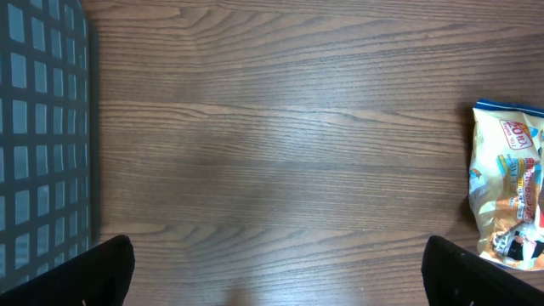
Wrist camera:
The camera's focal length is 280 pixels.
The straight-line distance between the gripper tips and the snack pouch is 39.0 cm.
